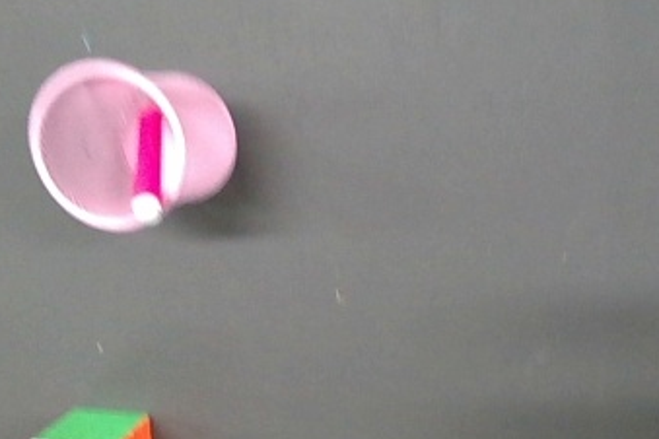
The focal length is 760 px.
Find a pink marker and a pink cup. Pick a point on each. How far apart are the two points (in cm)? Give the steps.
Pink marker: at (148, 187), depth ≈ 42.1 cm
Pink cup: at (92, 101), depth ≈ 45.4 cm
Gap across the image ≈ 7.4 cm
Depth gap = 45.4 − 42.1 = 3.3 cm
Straight-line distance = √(gap across the image² + depth gap²) = √(7.4² + 3.3²) = 8.1 cm
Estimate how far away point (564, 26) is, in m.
0.466
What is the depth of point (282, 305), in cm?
53.5
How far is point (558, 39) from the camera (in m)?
0.468
